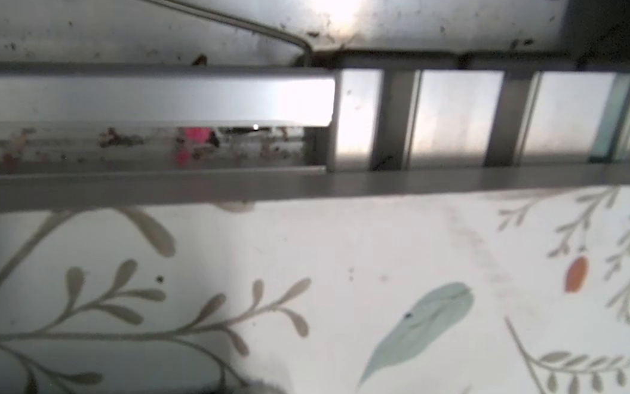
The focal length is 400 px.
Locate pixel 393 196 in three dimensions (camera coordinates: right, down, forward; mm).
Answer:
(14, 1, 81)

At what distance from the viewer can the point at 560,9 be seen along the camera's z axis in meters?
0.133

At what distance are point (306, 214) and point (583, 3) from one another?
0.110m

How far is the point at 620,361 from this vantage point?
0.114 m

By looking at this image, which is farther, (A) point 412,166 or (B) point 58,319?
(A) point 412,166

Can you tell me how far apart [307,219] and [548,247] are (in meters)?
0.055

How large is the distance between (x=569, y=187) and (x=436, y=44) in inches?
2.04

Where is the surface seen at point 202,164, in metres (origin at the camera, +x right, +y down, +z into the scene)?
(-0.027, -0.007, 0.094)

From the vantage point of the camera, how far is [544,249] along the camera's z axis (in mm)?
95

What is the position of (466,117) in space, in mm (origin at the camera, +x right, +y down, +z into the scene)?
(34, -16, 101)

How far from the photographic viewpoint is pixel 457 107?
0.327 feet

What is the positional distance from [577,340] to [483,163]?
0.048 m

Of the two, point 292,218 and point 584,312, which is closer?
point 292,218

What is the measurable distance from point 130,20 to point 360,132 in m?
0.060

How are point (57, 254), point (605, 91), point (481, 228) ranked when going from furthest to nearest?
1. point (605, 91)
2. point (481, 228)
3. point (57, 254)

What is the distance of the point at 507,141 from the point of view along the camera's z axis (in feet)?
0.349

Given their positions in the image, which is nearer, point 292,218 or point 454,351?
point 292,218

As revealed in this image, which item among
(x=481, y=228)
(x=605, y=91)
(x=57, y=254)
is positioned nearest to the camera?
(x=57, y=254)

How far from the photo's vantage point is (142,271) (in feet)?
0.231

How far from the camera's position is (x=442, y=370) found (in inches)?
3.83

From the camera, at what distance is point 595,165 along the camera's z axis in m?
0.110

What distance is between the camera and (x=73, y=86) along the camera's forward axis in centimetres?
7.6
